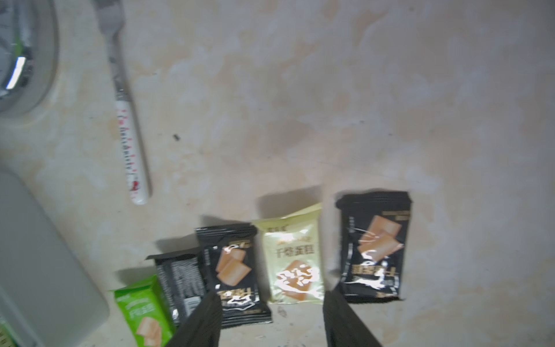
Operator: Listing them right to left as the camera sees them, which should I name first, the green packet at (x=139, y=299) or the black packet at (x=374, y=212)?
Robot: The black packet.
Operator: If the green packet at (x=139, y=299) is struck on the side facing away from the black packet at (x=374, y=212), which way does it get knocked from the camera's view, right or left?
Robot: Right.
